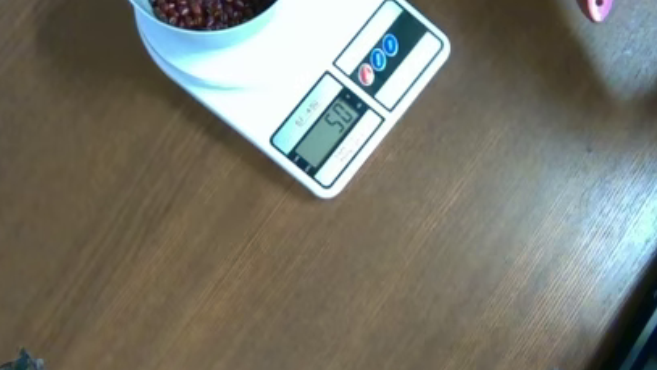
**How far back from the lens is pixel (159, 222)? Round it. Tell me briefly.**
The depth is 38 centimetres.

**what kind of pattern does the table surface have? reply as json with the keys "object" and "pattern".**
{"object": "table surface", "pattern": "wood grain"}

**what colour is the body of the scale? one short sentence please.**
the body of the scale is white.

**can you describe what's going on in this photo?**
a digital kitchen scale sits on a table, with a container of small, dark reddish beans resting on it at the top of the view. parts of a few other objects peek in at the edges, including something pink at the top right and something dark at the bottom right.

**Estimate the distance between the camera and pixel (47, 181). Round it. Tell me briefly.**
Roughly 38 centimetres from the viewpoint.

**Estimate the camera's range to the scale @ (380, 78). Round it. Tell me briefly.**
Approximately 39 centimetres.

